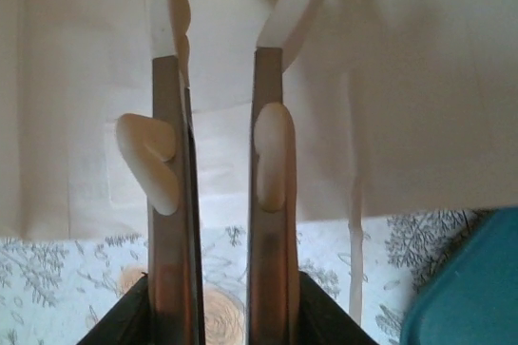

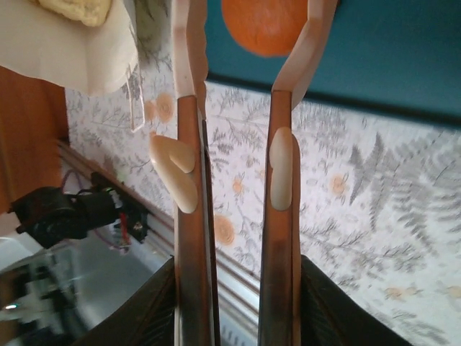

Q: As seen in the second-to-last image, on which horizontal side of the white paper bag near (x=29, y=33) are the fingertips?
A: right
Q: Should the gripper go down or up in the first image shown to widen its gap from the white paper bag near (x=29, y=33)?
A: down
